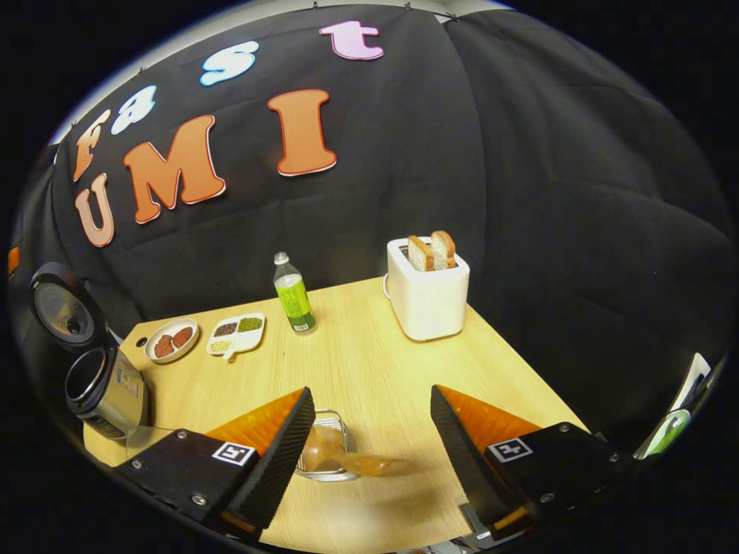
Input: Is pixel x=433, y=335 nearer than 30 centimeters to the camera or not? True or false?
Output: False.
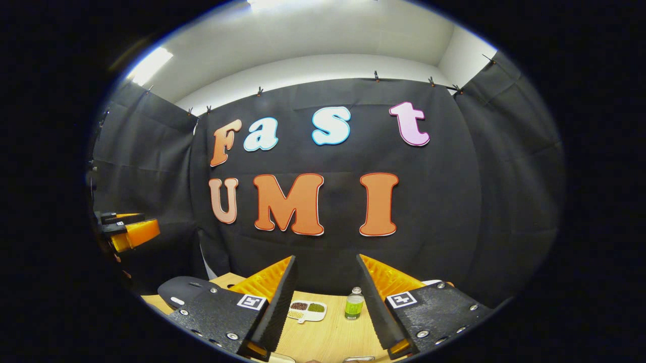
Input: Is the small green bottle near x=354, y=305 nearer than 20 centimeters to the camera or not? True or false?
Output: False.
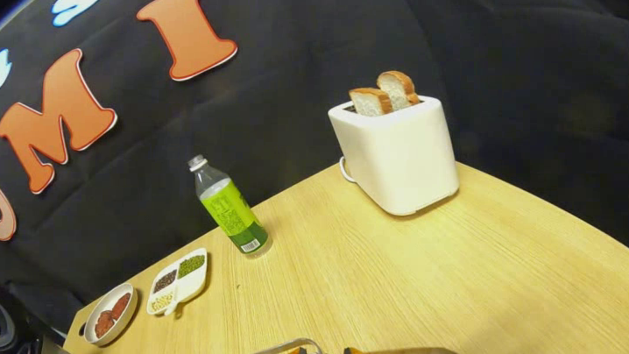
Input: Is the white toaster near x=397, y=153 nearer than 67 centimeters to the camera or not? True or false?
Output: True.
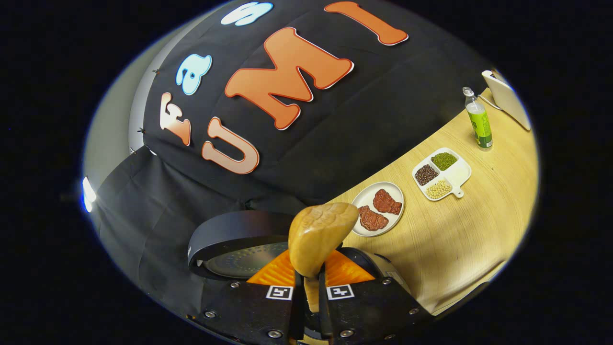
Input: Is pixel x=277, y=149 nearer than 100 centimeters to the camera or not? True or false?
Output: True.
